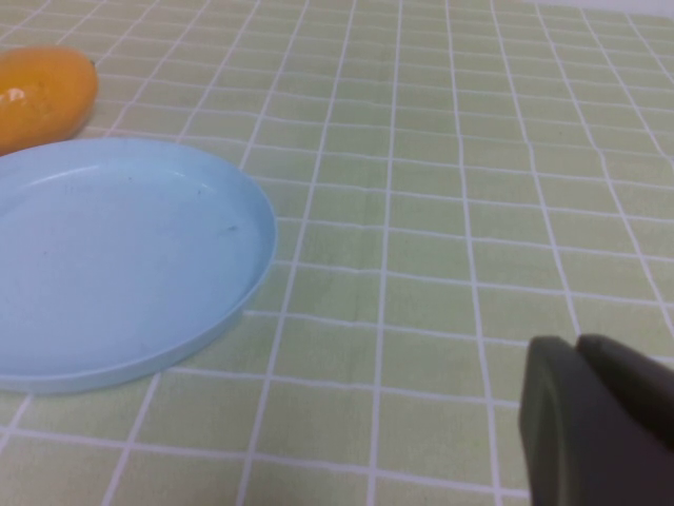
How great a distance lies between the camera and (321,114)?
0.432m

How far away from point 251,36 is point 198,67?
0.234 feet

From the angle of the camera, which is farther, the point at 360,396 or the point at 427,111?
the point at 427,111

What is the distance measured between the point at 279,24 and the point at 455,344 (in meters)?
0.361

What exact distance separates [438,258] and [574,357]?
0.740ft

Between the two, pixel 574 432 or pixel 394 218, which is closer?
pixel 574 432

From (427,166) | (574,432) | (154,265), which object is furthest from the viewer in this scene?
(427,166)

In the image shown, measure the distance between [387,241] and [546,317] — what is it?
8.8 cm

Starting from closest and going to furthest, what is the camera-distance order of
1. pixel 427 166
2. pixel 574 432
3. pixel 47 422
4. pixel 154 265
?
1. pixel 574 432
2. pixel 47 422
3. pixel 154 265
4. pixel 427 166

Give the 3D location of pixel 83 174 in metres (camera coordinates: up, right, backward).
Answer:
(0.048, -0.136, -0.355)

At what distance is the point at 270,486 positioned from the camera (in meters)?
0.229

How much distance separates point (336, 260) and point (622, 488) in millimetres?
256

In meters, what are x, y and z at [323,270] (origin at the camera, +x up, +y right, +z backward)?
(-0.005, -0.002, -0.316)

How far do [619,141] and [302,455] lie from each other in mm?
318

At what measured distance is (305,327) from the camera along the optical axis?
0.940ft

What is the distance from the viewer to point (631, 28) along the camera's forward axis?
0.579 meters

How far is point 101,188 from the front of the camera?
350mm

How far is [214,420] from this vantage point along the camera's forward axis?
24.8cm

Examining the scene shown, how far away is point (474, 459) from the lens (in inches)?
9.57

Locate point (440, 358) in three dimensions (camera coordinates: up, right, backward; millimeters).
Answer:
(-43, 50, -279)

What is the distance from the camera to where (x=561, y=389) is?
94mm

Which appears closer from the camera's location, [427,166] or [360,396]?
[360,396]

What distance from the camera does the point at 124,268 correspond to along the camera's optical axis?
0.306m
